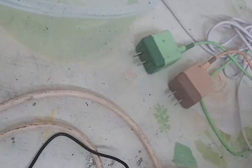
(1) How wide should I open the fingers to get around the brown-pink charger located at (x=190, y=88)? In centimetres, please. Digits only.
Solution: 5.2
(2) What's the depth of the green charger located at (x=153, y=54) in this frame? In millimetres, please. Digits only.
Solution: 294
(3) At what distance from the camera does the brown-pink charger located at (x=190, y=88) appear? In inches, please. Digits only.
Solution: 11.8
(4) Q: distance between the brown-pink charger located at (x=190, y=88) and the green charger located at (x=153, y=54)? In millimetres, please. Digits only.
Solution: 61
